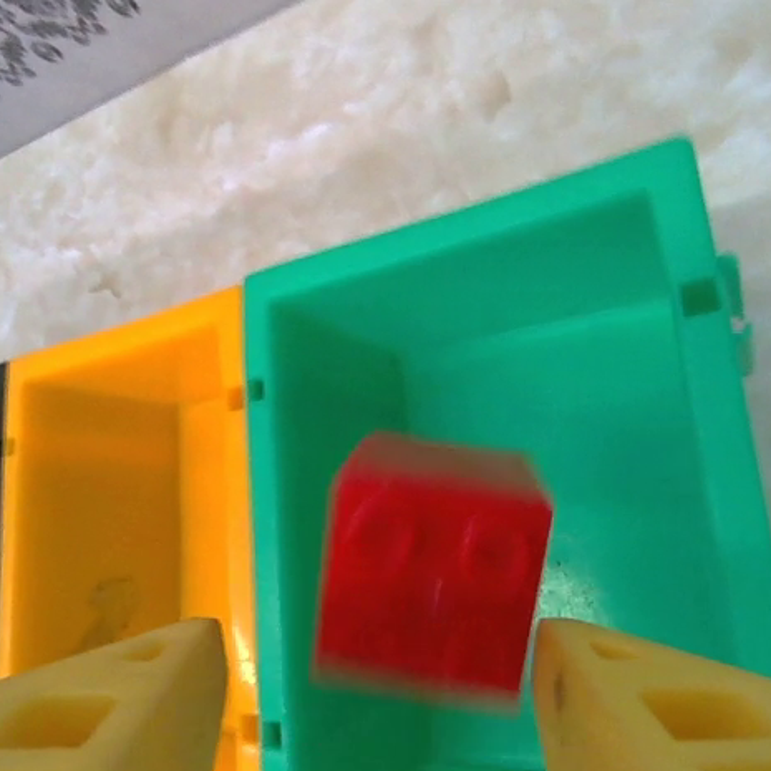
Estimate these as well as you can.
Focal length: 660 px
If the gripper were to line up with the orange-yellow bin located at x=126, y=473, would it shift left or right? -> left
How far must you still advance to be level with the orange-yellow bin located at x=126, y=473 (centimetres)? Leave out the unit. -> 16.9
